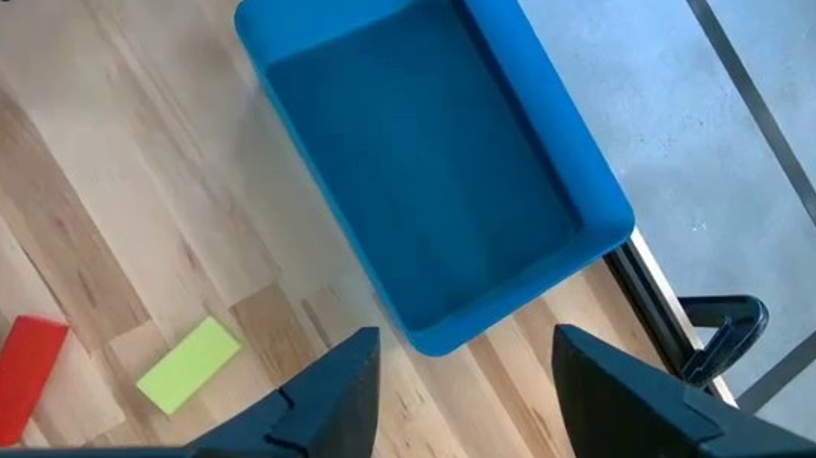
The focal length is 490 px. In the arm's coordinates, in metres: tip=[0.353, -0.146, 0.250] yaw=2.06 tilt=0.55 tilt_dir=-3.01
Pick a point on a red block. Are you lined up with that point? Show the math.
Red block: at (9, 398)
Going straight down, the gripper lands at: (363, 339)
Offset right in the image ≈ -0.216 m
Offset up in the image ≈ -0.038 m
Image right, in the arm's axes = (cos(yaw), sin(yaw)) = (cos(2.06), sin(2.06)) = (-0.470, 0.883)
Image up, in the arm's axes = (-sin(yaw), cos(yaw)) = (-0.883, -0.470)
Move = offset right × image right + offset up × image up = -0.216 × (-0.470, 0.883) + (-0.038) × (-0.883, -0.470) = (0.135, -0.173) m
Goal = tip + move = (0.353, -0.146) + (0.135, -0.173) = (0.488, -0.319) m
Distance to move = √(0.135² + (-0.173)²) = 0.219 m
Lined up (within 0.02 m)? 0.219 ≥ 0.02, so no
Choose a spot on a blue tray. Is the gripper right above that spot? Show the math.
Blue tray: at (435, 124)
Going straight down, the gripper lands at: (363, 339)
Offset right in the image ≈ 0.052 m
Offset up in the image ≈ 0.172 m
Image right, in the arm's axes = (cos(yaw), sin(yaw)) = (cos(2.06), sin(2.06)) = (-0.470, 0.883)
Image up, in the arm's axes = (-sin(yaw), cos(yaw)) = (-0.883, -0.470)
Move = offset right × image right + offset up × image up = 0.052 × (-0.470, 0.883) + 0.172 × (-0.883, -0.470) = (-0.176, -0.035) m
Goal = tip + move = (0.353, -0.146) + (-0.176, -0.035) = (0.177, -0.181) m
Distance to move = √((-0.176)² + (-0.035)²) = 0.179 m
Lined up (within 0.02 m)? 0.179 ≥ 0.02, so no
